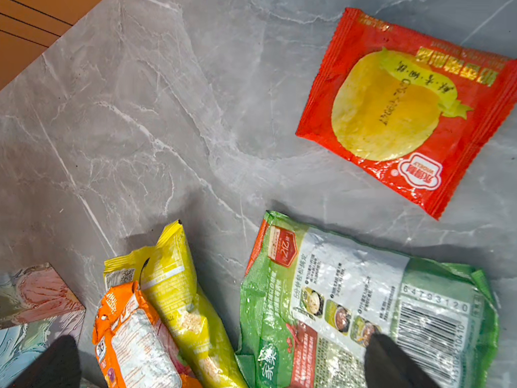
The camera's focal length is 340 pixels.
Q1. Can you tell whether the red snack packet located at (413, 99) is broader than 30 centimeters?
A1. no

